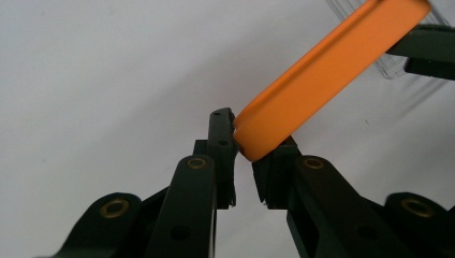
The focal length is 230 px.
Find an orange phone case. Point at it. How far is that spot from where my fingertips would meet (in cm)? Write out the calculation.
Where the fingertips would meet: at (248, 133), depth ≈ 11.2 cm
Orange phone case: at (297, 91), depth ≈ 8.7 cm
Ahead = object depth - fingertip depth = 8.7 - 11.2 = -2.5 cm
Right of the fingertips ≈ 1.7 cm
Down from the fingertips ≈ -1.6 cm
Total distance = √(ahead² + right² + down²) = √((-2.5)² + 1.7² + (-1.6)²) = 3.4 cm
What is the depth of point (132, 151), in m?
0.217
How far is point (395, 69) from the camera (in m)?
0.240
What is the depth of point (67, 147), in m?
0.213
